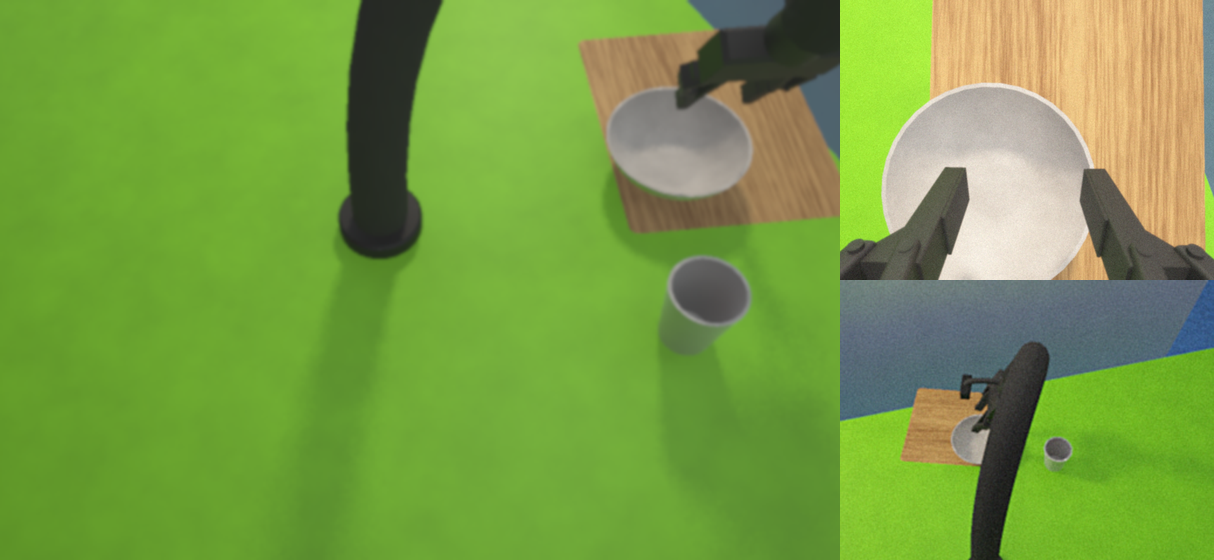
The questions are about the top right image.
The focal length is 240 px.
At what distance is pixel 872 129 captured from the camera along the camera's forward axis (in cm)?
21.4

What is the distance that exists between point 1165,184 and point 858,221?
27.9 centimetres

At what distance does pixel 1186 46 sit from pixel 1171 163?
10.8 cm

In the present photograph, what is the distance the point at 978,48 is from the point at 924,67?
0.053 metres

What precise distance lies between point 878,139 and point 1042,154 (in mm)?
151

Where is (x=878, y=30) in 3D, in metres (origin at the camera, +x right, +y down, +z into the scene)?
(-0.139, -0.102, 0.217)

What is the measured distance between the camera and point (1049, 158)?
202 mm

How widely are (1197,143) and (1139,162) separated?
0.055 metres

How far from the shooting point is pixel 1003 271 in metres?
0.182

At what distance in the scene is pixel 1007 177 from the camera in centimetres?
20.9

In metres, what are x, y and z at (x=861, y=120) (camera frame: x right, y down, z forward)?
(-0.153, -0.018, 0.214)

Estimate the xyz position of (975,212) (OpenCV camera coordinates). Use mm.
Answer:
(-46, 64, 207)

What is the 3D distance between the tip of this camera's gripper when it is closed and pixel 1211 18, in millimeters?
641

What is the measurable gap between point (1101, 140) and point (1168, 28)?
120 millimetres

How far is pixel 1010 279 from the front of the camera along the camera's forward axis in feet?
0.576

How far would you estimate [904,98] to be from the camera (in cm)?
21.5

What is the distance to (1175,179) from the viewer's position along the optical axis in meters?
0.213

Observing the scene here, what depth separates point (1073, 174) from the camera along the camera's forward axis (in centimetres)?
18.7

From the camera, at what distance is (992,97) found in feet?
0.596
